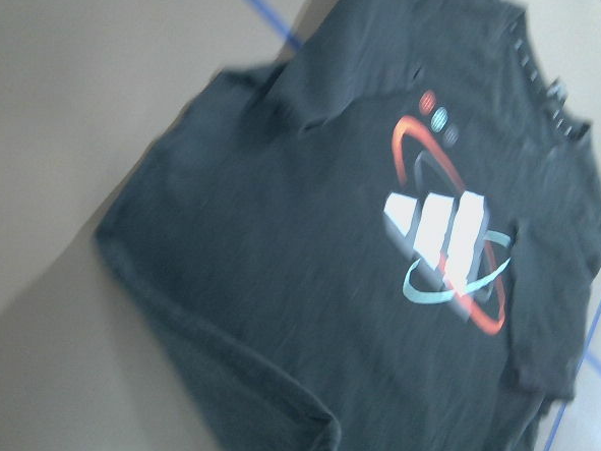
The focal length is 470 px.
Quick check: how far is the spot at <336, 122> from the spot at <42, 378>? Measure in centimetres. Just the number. 30.3
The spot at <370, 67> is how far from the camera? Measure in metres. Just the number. 0.438
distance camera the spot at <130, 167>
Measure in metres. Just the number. 0.340
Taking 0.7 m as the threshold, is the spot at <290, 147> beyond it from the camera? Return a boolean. false
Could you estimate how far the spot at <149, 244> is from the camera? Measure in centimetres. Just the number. 34.2
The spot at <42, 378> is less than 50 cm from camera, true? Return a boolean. true
